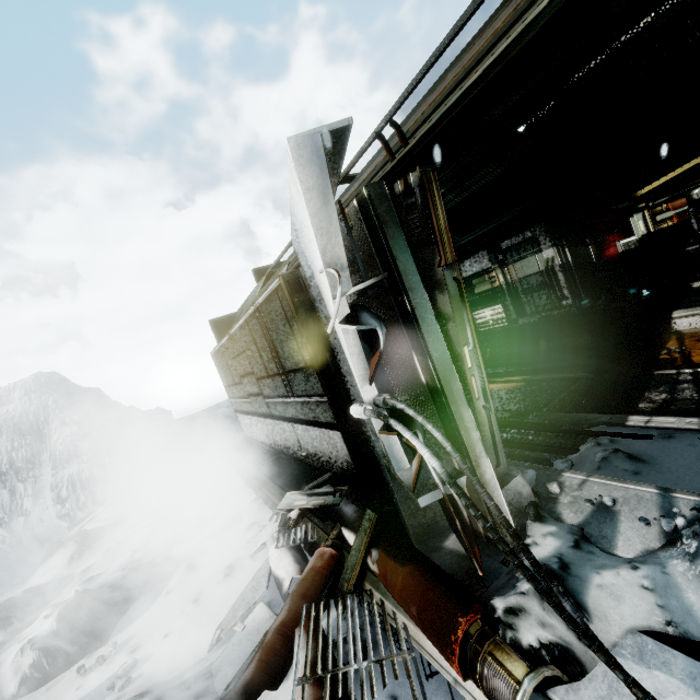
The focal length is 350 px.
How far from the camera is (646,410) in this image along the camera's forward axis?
4.37 m

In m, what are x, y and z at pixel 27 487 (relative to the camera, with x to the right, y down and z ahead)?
(-9.48, 4.04, 10.30)

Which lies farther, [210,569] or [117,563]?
[117,563]

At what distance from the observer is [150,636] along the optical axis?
3.64 metres

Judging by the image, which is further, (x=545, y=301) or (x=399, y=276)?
(x=545, y=301)

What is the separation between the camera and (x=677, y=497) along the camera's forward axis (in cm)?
235

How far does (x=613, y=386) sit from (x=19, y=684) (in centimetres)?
808

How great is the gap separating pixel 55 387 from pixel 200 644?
1318cm

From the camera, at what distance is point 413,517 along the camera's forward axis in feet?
8.98

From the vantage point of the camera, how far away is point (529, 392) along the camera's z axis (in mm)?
6480

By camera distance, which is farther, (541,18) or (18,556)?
(18,556)

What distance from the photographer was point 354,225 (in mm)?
2592

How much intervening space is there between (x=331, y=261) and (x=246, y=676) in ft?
9.23

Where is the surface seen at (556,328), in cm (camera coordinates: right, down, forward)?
(509, -53, 863)

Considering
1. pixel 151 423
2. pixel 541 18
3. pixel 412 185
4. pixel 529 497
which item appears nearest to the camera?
pixel 541 18

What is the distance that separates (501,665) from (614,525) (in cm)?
131

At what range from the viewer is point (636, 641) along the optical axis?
5.40ft

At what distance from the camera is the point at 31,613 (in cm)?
527

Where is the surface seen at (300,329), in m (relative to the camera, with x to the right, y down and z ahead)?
(-0.55, -0.22, 3.87)

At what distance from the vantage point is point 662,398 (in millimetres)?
4504

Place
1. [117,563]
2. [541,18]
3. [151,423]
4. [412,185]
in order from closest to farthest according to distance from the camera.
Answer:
1. [541,18]
2. [412,185]
3. [117,563]
4. [151,423]

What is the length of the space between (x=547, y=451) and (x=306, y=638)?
3407mm

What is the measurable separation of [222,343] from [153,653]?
18.5ft
